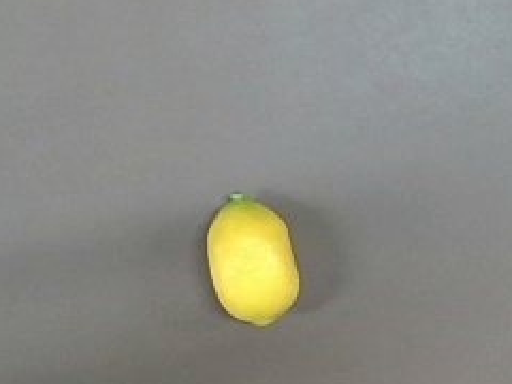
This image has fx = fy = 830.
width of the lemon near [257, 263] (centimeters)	5.9
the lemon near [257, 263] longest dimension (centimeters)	8.9
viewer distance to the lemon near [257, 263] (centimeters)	53.6
